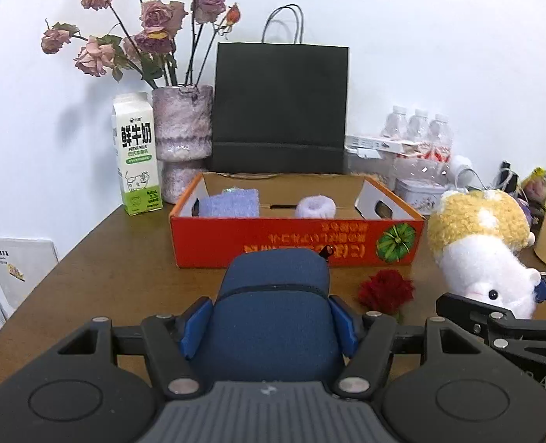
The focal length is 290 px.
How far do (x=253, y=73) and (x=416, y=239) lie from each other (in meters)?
0.401

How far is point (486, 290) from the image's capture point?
0.137m

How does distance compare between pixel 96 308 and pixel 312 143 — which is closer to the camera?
pixel 96 308

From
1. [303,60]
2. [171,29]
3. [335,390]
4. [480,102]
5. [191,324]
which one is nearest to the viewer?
[335,390]

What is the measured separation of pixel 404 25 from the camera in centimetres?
53.7

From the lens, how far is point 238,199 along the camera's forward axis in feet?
1.474

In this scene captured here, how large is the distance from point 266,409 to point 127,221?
523 mm

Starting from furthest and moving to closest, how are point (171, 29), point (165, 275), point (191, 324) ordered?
point (171, 29)
point (165, 275)
point (191, 324)

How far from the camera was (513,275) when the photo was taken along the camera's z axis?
0.440 feet

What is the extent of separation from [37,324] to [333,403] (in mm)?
334

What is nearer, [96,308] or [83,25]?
[96,308]

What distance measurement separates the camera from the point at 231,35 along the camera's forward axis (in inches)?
21.62

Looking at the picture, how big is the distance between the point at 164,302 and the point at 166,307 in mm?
12

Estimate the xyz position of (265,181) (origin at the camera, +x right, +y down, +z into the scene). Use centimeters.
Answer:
(-1.5, -7.6, 54.7)

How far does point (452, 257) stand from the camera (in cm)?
17.0

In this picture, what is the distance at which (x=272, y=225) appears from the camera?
0.338 metres

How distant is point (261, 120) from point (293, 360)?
493 mm

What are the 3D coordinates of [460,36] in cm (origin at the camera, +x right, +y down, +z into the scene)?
(50.1, -50.0, 53.5)

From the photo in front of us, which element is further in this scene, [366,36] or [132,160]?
[366,36]

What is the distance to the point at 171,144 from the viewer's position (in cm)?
51.5

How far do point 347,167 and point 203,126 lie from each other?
297 mm

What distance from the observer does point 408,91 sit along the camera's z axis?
60.4 cm

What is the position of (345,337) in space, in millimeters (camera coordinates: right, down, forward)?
(28, 45, 104)
